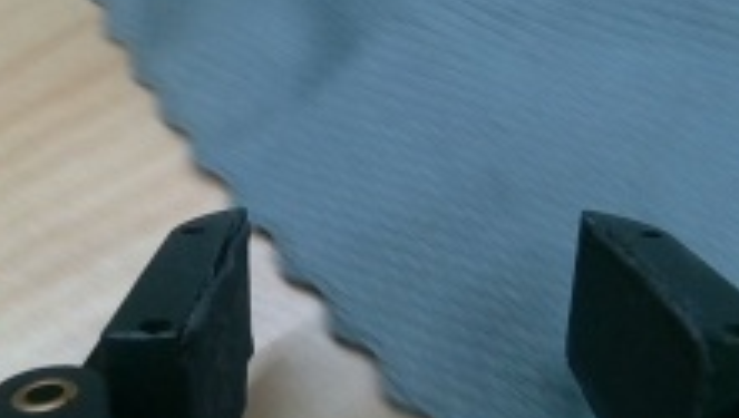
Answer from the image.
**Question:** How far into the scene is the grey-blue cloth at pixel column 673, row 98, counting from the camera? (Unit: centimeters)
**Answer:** ~14.0 centimeters

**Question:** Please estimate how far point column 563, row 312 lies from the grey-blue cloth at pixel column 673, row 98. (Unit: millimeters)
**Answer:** ~52 millimeters

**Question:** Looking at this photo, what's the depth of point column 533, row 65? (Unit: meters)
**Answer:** ~0.144 meters

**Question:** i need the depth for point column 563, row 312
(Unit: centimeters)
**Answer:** ~11.7 centimeters

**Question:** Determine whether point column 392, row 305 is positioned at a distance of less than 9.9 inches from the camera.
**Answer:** yes

